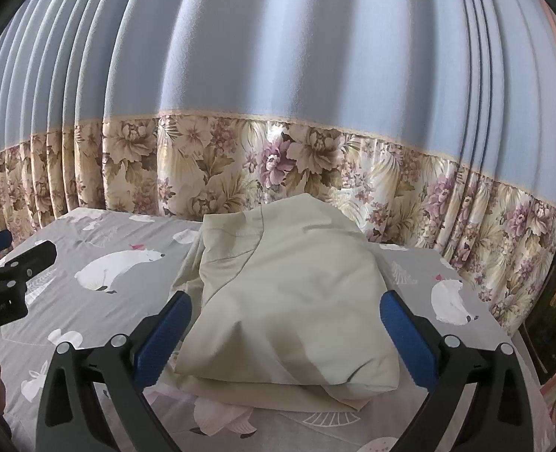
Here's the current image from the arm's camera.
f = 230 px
Out of the folded garment near (284, 300) and the floral curtain near (209, 165), which is closer in?
folded garment
For the spot at (182, 303) and the spot at (369, 225), whose distance to the camera is larger?
spot at (369, 225)
In terms of distance from the camera, does the spot at (133, 197) exceed the spot at (262, 369)? (Y/N)
Y.
